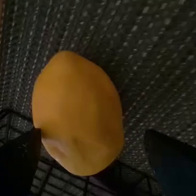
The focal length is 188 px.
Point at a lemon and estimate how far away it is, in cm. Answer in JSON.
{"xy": [78, 113], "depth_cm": 10.5}
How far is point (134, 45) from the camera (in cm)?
10.5
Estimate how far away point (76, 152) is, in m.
0.110
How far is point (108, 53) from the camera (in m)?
0.112
